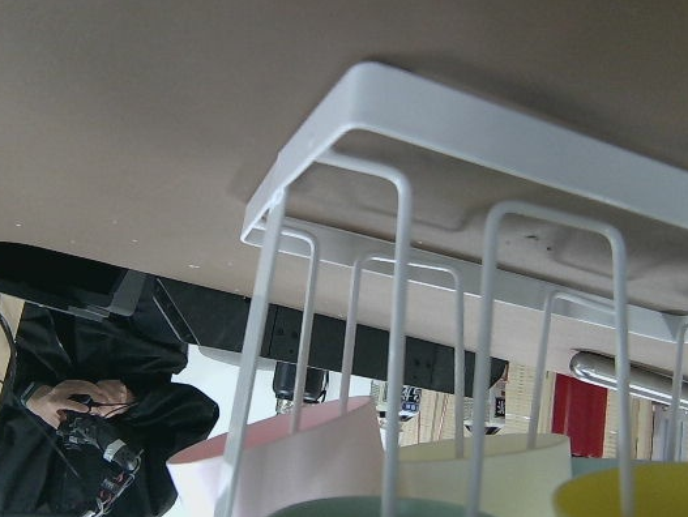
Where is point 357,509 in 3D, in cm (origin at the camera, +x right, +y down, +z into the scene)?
(0.4, 7.5, 18.0)

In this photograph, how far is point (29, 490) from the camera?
4.049 ft

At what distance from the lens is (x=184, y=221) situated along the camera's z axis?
0.285 metres

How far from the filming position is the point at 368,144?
0.166 metres

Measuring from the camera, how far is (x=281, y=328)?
538 mm

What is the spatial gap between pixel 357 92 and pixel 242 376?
0.087m

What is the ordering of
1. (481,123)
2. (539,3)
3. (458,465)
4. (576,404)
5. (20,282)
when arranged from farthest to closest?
1. (576,404)
2. (20,282)
3. (458,465)
4. (481,123)
5. (539,3)

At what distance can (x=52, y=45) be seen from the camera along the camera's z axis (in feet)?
0.461

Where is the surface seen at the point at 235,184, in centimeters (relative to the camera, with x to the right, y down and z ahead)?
(-3.9, -2.7, 22.1)

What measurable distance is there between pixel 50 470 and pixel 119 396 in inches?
7.92

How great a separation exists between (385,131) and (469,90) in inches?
0.91

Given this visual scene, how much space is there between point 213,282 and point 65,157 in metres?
0.247

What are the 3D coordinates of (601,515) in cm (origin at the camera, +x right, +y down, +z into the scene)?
(7.0, 7.0, 16.4)

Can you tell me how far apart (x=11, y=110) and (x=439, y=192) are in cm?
13.4

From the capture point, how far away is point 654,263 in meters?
0.231

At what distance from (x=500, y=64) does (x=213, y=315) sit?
1.365 feet

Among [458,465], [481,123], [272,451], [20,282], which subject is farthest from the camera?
[20,282]

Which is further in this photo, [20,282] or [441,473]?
[20,282]

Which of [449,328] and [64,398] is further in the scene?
[64,398]

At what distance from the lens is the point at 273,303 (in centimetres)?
51.9

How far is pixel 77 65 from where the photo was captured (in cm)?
14.9

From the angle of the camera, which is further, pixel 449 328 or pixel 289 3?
pixel 449 328

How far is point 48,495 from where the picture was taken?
1.230 m
